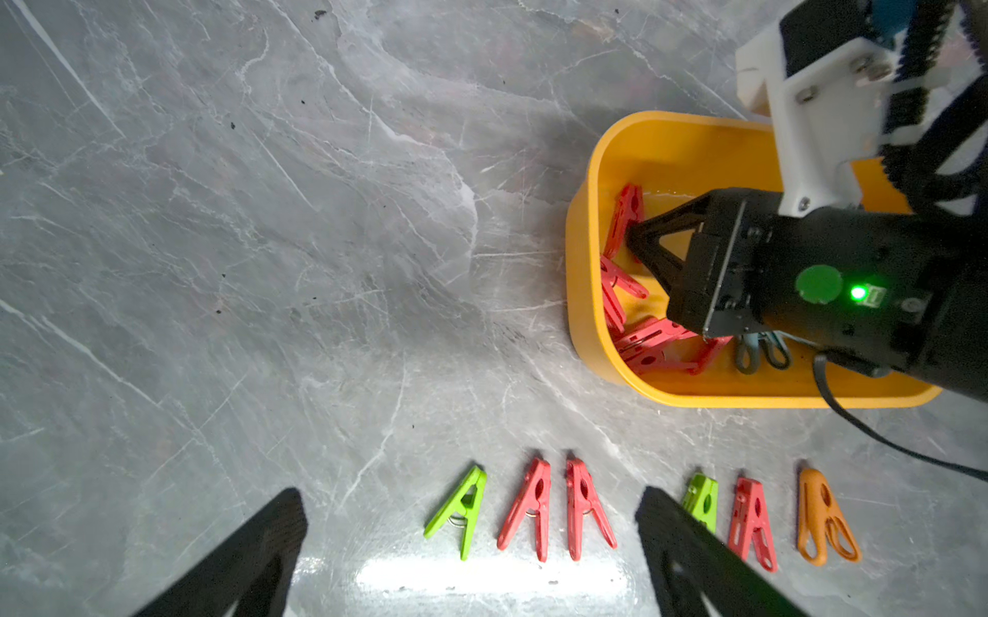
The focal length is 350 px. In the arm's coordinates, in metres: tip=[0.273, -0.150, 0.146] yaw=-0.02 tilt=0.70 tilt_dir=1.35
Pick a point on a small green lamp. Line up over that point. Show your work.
Small green lamp: pixel (858, 291)
Spot straight below the gripper: (444, 438)
Error right in the picture: about 0.130 m
Error up in the picture: about 0.059 m
Picture right, in the arm's axes = (cos(yaw), sin(yaw)) = (cos(-0.02), sin(-0.02)) = (1.000, -0.020)
Picture up, in the arm's axes = (-sin(yaw), cos(yaw)) = (0.020, 1.000)
Move = error right * picture right + error up * picture up = 0.130 * (1.000, -0.020) + 0.059 * (0.020, 1.000) = (0.131, 0.056) m
Goal = tip + move = (0.273, -0.150) + (0.131, 0.056) = (0.404, -0.094) m
Distance to move = sqrt(0.131^2 + 0.056^2) = 0.142 m
Lined up to begin with (within 0.02 m)? 0.142 >= 0.02, so no
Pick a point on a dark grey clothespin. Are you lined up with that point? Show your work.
Dark grey clothespin: pixel (754, 354)
Spot straight below the gripper: (444, 438)
Error right in the picture: about 0.219 m
Error up in the picture: about 0.050 m
Picture right, in the arm's axes = (cos(yaw), sin(yaw)) = (cos(-0.02), sin(-0.02)) = (1.000, -0.020)
Picture up, in the arm's axes = (-sin(yaw), cos(yaw)) = (0.020, 1.000)
Move = error right * picture right + error up * picture up = 0.219 * (1.000, -0.020) + 0.050 * (0.020, 1.000) = (0.220, 0.046) m
Goal = tip + move = (0.273, -0.150) + (0.220, 0.046) = (0.493, -0.104) m
Distance to move = sqrt(0.220^2 + 0.046^2) = 0.225 m
Lined up (within 0.02 m)? 0.225 >= 0.02, so no
